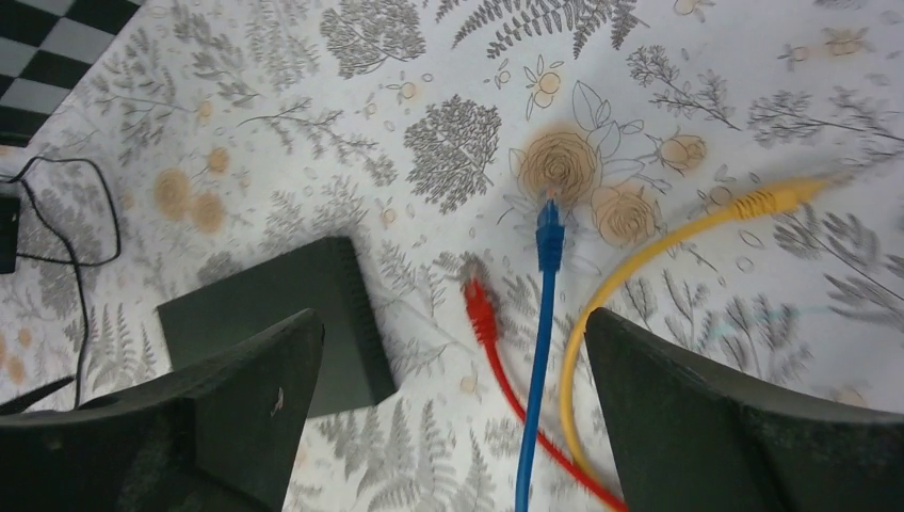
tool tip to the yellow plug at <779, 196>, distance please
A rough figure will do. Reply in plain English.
0.14 m away.

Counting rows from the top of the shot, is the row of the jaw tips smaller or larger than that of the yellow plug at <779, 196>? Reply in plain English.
The row number is larger for the jaw tips.

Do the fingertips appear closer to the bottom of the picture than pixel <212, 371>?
No.

